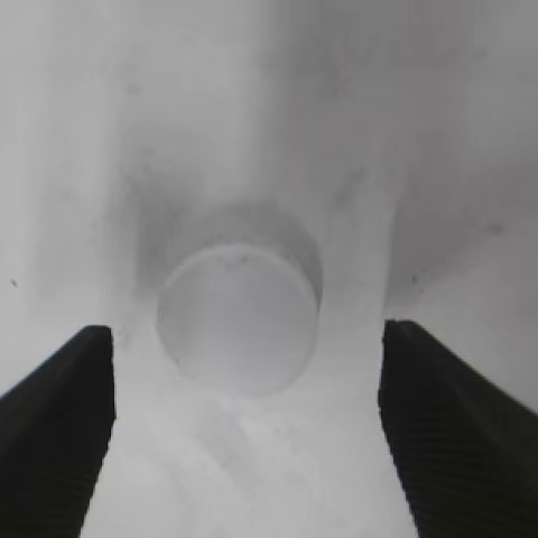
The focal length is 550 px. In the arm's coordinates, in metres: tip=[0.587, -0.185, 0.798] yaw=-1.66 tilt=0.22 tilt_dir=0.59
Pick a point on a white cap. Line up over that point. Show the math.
White cap: at (238, 317)
Spot straight below the gripper: (257, 328)
Error right in the image ≈ -0.005 m
Error up in the image ≈ 0.003 m
Image right, in the arm's axes = (cos(yaw), sin(yaw)) = (cos(-1.66), sin(-1.66)) = (-0.089, -0.996)
Image up, in the arm's axes = (-sin(yaw), cos(yaw)) = (0.996, -0.089)
Move = error right × image right + error up × image up = -0.005 × (-0.089, -0.996) + 0.003 × (0.996, -0.089) = (0.003, 0.005) m
Target = tip + move = (0.587, -0.185) + (0.003, 0.005) = (0.590, -0.180) m
Distance to move = √(0.003² + 0.005²) = 0.006 m
Lined up already (within 0.02 m)? 0.006 < 0.02, so yes
